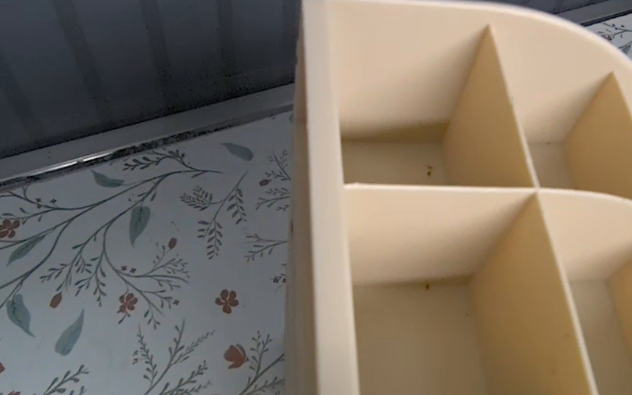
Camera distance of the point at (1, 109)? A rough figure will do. About 43 centimetres from the camera.
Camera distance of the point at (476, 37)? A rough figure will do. About 16 centimetres from the camera.
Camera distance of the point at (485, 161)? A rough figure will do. About 16 centimetres from the camera.
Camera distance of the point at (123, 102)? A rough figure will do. About 47 centimetres from the camera.
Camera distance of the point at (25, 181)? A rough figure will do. About 43 centimetres from the camera.
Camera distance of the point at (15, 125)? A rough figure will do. About 45 centimetres from the camera.
